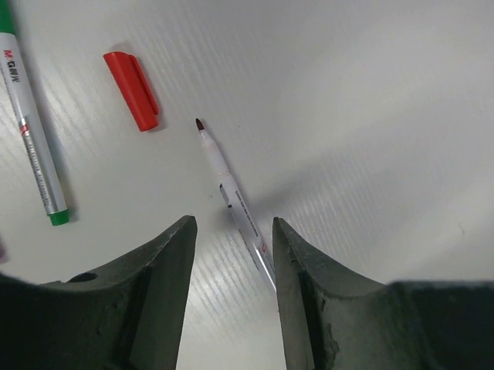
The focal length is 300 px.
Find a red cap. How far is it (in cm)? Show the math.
Location: (124, 65)
Edge pixels: (117, 51), (154, 126)
Size in the image = sqrt((154 - 117)**2 + (126 - 51)**2) = 84 px
Physical size ~ 4.1 cm
Depth = focal length * physical size / size in the image = 300 * 4.1 / 84 = 14.6 cm
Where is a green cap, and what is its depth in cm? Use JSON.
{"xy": [60, 217], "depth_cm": 16.6}
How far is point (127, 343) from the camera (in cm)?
6.7
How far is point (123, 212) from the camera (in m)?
0.175
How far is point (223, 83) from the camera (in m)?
0.167
